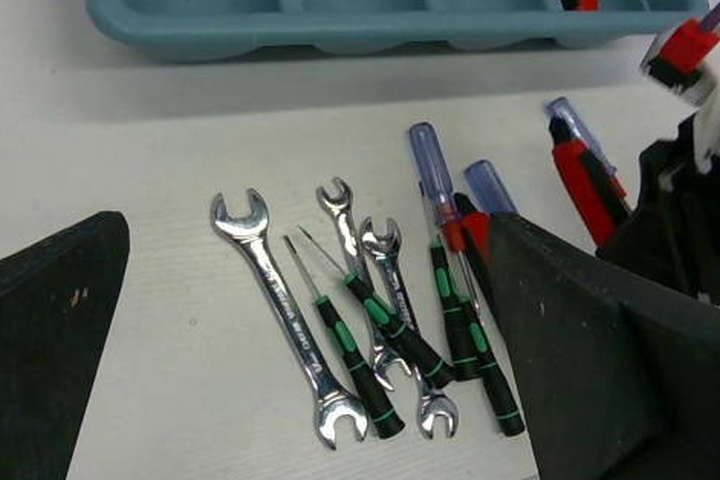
- Tap the screwdriver located at (376, 402) on its right side, camera view. Does the screwdriver located at (376, 402) end up farther or closer, relative to the long wrench located at (248, 233)?
- Closer
- Imagine showing someone this image flipped left-to-right; which object would they see farther right, the long wrench located at (248, 233) or the handle located at (454, 321)?
- The long wrench
- If a horizontal line sweeps down the photo from its top edge, which would it touch first, the screwdriver located at (376, 402) or the handle located at (454, 321)?
- The handle
